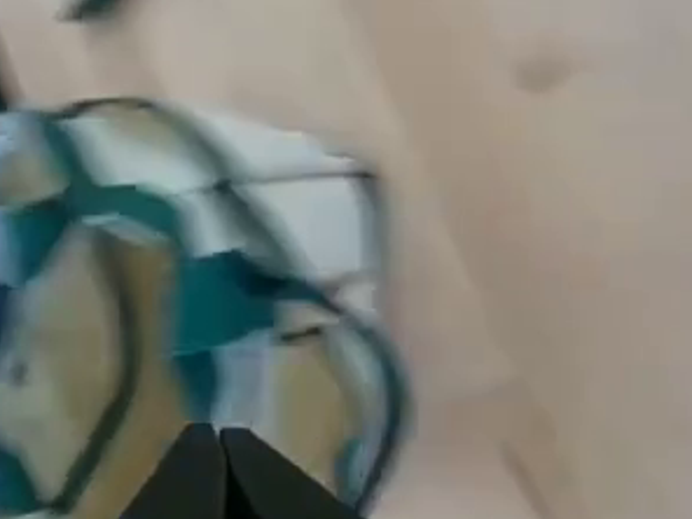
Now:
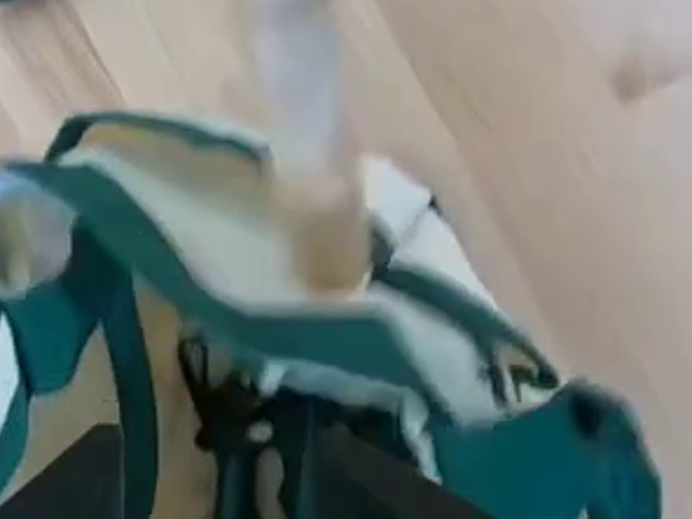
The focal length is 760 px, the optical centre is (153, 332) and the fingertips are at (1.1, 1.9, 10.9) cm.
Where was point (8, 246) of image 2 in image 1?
[18, 177]
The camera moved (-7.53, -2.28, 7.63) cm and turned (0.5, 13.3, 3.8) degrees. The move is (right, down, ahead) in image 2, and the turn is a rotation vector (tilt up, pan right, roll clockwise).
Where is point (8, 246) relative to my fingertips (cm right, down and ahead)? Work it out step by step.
In image 1: (18, 177)
Lens distortion: small
Without the rotation = (18, 177) rotated by (-0.5, -13.3, -3.8) degrees = (-186, 189)
Disparity in x = -186 - 8 = -194 px
Pixels from centre = -186 - 153 = -339 px
Depth = (focal length * move right - pixels from centre * move ahead) / disparity = (760 * (-7.53) - (-339) * 7.63) / (-194) = (-5722.8 - (-2586.57)) / (-194) = -3136.23 / (-194) = 16.2 cm
Right of the camera = (x - centre x) * depth / focal length = (8 - 153) * 16.2 / 760 = -3.1 cm
Down from the camera = (y - centre y) * depth / focal length = (246 - 332) * 16.2 / 760 = -1.8 cm
From the fingertips = (right, down, depth) - fingertips = (-3.1, -1.8, 16.2) - (1.1, 1.9, 10.9) = (-4.2, -3.7, 5.3) cm
Between the fingers? no
